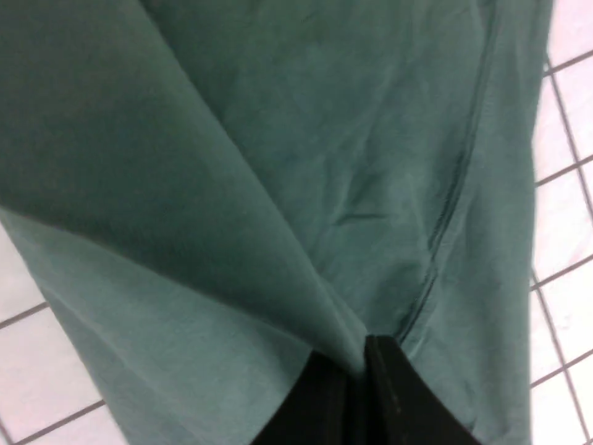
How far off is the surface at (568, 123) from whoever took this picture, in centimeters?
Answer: 26.4 centimeters
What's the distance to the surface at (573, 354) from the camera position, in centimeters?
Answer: 28.1 centimeters
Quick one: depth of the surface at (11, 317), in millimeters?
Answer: 229 millimeters
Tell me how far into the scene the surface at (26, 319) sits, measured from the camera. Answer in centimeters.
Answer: 23.0 centimeters
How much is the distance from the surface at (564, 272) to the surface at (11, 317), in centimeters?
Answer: 25.1 centimeters
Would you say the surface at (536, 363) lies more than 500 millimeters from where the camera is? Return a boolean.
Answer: false
